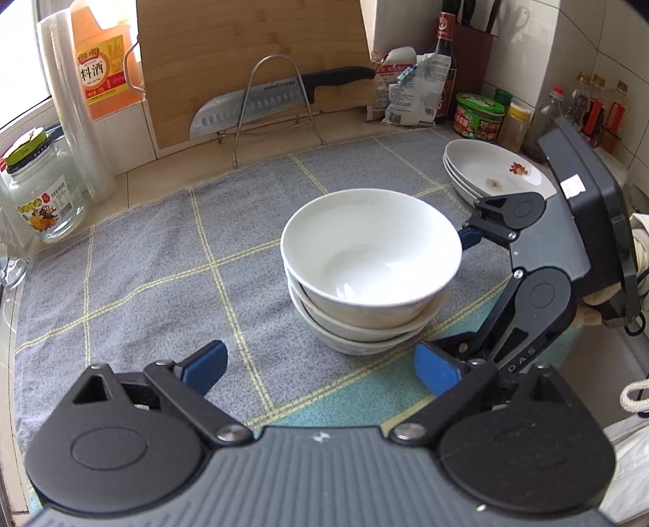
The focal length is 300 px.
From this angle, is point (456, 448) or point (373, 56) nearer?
point (456, 448)

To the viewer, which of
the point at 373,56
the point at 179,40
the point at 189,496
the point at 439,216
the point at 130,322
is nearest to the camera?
the point at 189,496

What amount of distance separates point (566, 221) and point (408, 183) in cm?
24.9

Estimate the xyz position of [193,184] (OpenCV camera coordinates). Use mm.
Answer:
(-172, -118, 371)

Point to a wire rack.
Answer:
(242, 111)

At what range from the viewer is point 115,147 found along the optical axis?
0.369 meters

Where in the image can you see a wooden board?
[252, 45]

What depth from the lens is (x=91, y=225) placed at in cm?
32.4

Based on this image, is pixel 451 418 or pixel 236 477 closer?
pixel 236 477

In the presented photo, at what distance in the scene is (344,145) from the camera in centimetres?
44.4

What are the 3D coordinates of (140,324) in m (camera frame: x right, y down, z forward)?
(-0.160, 0.047, 0.232)

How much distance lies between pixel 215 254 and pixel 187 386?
0.734 ft

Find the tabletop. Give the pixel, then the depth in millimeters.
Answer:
(175, 164), 412 millimeters

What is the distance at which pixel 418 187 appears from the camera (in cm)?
37.9

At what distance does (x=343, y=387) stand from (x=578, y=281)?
0.178 m

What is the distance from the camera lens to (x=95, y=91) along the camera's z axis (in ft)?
0.952

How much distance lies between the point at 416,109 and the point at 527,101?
0.890 ft

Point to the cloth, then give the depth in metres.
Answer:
(162, 260), 0.281 metres

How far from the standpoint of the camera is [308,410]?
0.202 metres

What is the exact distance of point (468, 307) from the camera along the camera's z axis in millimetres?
259

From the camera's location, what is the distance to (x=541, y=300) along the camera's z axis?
14.6 centimetres

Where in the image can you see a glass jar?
(39, 191)

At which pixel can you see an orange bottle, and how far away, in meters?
(104, 61), 0.266 meters
